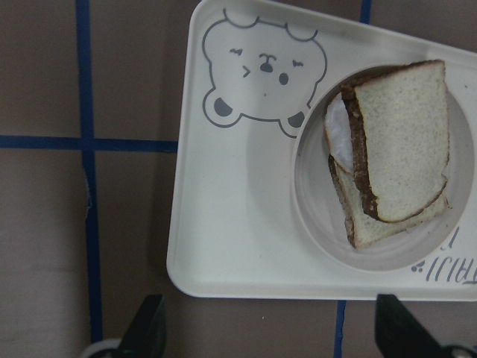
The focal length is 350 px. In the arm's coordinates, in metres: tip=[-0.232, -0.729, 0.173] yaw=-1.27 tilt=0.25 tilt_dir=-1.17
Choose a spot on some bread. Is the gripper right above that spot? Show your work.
Bread: pixel (396, 110)
Spot straight below the gripper: (211, 227)
Offset right in the image ≈ 0.147 m
Offset up in the image ≈ 0.101 m
Image right, in the arm's axes = (cos(yaw), sin(yaw)) = (cos(-1.27), sin(-1.27)) = (0.296, -0.955)
Image up, in the arm's axes = (-sin(yaw), cos(yaw)) = (0.955, 0.296)
Move = offset right × image right + offset up × image up = 0.147 × (0.296, -0.955) + 0.101 × (0.955, 0.296) = (0.140, -0.110) m
Target = tip + move = (-0.232, -0.729) + (0.140, -0.110) = (-0.092, -0.839) m
Distance to move = √(0.140² + (-0.110)²) = 0.178 m
Lined up (within 0.02 m)? 0.178 ≥ 0.02, so no
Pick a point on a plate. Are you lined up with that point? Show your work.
Plate: pixel (315, 198)
Spot straight below the gripper: (211, 227)
Offset right in the image ≈ 0.103 m
Offset up in the image ≈ 0.022 m
Image right, in the arm's axes = (cos(yaw), sin(yaw)) = (cos(-1.27), sin(-1.27)) = (0.296, -0.955)
Image up, in the arm's axes = (-sin(yaw), cos(yaw)) = (0.955, 0.296)
Move = offset right × image right + offset up × image up = 0.103 × (0.296, -0.955) + 0.022 × (0.955, 0.296) = (0.051, -0.092) m
Target = tip + move = (-0.232, -0.729) + (0.051, -0.092) = (-0.181, -0.821) m
Distance to move = √(0.051² + (-0.092)²) = 0.105 m
Lined up (within 0.02 m)? 0.105 ≥ 0.02, so no
